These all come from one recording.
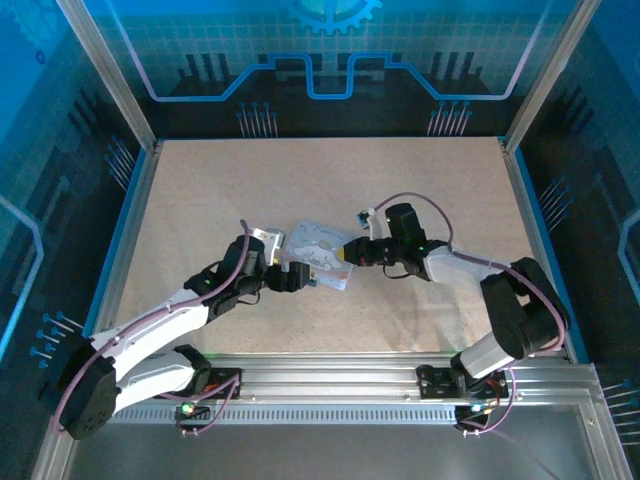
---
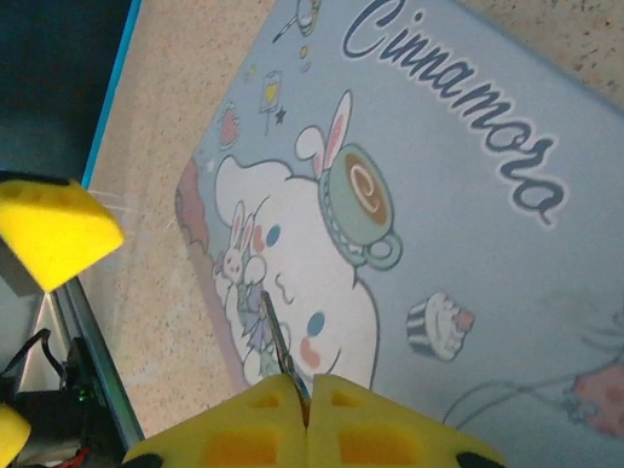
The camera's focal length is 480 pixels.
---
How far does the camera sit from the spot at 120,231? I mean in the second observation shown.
20.7 cm
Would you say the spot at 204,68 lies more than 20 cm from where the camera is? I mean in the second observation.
yes
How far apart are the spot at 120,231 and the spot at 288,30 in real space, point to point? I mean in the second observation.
11.3 cm
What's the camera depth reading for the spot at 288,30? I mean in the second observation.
16.1 cm
